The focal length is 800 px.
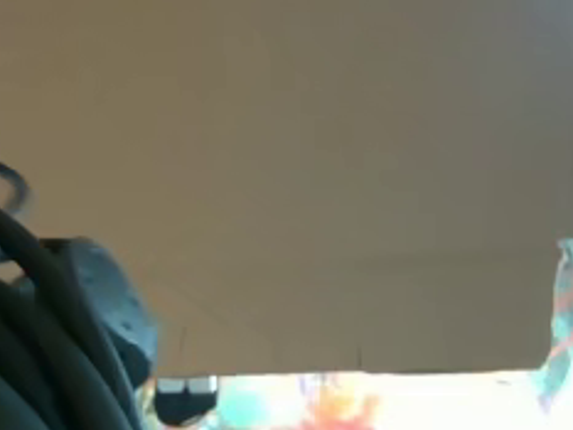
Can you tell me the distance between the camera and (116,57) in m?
0.881

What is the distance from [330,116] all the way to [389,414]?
6.030 ft

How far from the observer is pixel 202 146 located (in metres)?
0.902

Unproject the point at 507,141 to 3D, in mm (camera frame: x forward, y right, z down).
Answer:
(904, 229, -75)

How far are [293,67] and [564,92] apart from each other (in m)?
0.279

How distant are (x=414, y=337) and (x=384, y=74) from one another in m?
0.300

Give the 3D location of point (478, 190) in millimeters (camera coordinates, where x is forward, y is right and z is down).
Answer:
(914, 203, -24)

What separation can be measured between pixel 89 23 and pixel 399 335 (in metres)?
0.497

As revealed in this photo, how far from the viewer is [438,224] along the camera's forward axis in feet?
3.024

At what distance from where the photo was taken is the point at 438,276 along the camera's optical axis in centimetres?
93.5

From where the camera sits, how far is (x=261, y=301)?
3.089ft

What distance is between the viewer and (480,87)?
35.04 inches

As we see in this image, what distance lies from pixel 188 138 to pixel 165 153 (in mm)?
30

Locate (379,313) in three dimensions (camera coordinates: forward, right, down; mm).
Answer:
(944, 105, 115)

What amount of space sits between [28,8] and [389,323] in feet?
1.772

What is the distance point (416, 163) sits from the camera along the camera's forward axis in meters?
0.906

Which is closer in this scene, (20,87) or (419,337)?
(20,87)

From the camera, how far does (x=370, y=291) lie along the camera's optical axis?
36.93 inches

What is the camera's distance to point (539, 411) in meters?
2.527

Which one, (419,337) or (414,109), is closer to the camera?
(414,109)
